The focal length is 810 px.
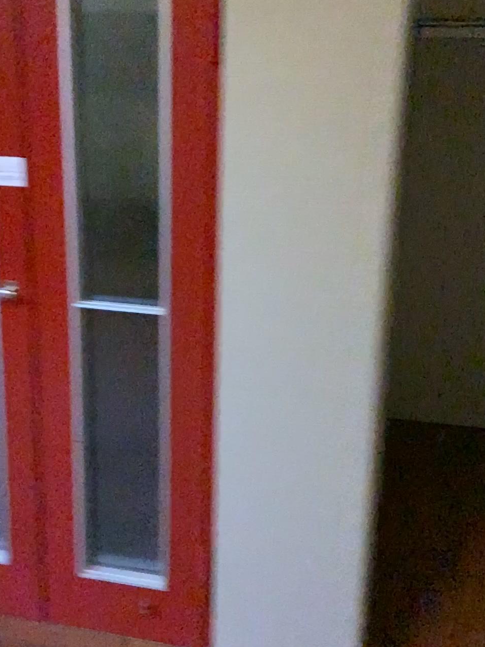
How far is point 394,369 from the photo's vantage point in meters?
4.37

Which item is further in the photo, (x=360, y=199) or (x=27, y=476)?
(x=27, y=476)

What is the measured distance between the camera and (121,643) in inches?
98.8

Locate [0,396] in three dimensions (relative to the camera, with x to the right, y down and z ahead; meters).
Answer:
(-0.73, 0.22, 2.44)

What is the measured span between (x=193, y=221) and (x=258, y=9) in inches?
21.5

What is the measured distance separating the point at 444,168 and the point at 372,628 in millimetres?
2354

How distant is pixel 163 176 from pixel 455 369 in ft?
8.60

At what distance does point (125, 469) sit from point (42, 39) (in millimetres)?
1246

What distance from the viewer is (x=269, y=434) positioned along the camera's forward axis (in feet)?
6.79

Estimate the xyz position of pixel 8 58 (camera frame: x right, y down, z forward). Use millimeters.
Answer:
(-636, -718, 2176)

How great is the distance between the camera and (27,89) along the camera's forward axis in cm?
218

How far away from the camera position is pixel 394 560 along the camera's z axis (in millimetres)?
3043

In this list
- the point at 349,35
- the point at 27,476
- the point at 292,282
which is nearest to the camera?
the point at 349,35

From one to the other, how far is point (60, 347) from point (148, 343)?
0.26m

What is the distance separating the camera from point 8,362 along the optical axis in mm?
2409

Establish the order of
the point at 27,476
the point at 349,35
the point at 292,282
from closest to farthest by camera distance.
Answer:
the point at 349,35, the point at 292,282, the point at 27,476

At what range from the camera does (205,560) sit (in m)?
2.22

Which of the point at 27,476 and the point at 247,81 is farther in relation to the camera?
the point at 27,476

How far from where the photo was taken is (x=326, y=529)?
6.90 feet

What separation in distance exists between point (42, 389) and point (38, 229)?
48 centimetres

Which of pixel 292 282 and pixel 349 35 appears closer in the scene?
pixel 349 35

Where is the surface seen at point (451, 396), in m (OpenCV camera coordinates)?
(1.13, 0.39, 4.36)

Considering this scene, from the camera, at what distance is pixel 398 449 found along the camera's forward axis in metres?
4.07
